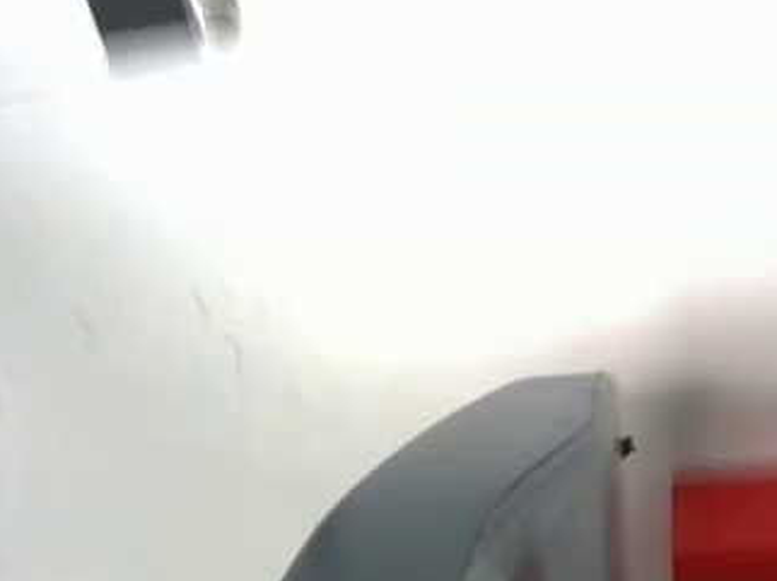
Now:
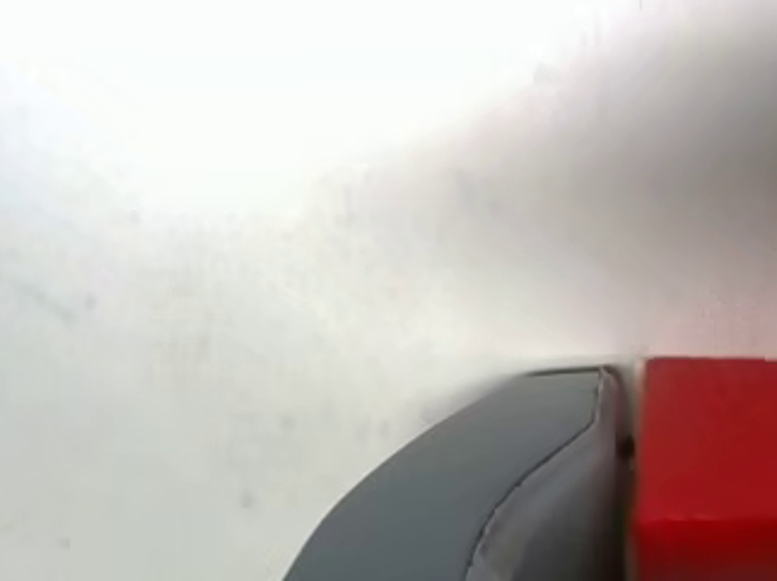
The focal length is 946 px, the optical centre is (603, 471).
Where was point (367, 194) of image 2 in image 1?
[521, 336]
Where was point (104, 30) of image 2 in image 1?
[373, 236]
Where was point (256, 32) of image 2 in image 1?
[465, 240]
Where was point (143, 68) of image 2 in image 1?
[392, 259]
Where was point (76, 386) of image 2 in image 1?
[306, 460]
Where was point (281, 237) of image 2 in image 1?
[461, 362]
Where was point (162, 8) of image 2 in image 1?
[410, 225]
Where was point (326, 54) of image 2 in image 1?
[506, 253]
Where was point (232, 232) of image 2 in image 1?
[431, 359]
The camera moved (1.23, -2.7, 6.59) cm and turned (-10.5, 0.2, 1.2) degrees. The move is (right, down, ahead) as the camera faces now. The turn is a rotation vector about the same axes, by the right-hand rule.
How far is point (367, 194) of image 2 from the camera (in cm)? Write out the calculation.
Same point in image 1: (521, 336)
Lens distortion: small
Without the rotation = (521, 336) rotated by (10.5, -0.2, -1.2) degrees = (509, 154)
Shift in x = 509 - 367 = 142 px
Pixels from centre = 509 - 603 = -94 px
Depth = (focal length · move right - pixels from centre · move ahead) / shift = (946 · 1.23 - (-94) · 6.59) / 142 = (1163.58 - (-619.46)) / 142 = 1783.04 / 142 = 12.6 cm
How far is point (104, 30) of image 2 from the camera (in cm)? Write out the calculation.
Same point in image 1: (373, 236)
Lens distortion: small
Without the rotation = (373, 236) rotated by (10.5, -0.2, -1.2) degrees = (347, 46)
Shift in x = 347 - 104 = 243 px
Pixels from centre = 347 - 603 = -256 px
Depth = (focal length · move right - pixels from centre · move ahead) / shift = (946 · 1.23 - (-256) · 6.59) / 243 = (1163.58 - (-1687.04)) / 243 = 2850.62 / 243 = 11.7 cm
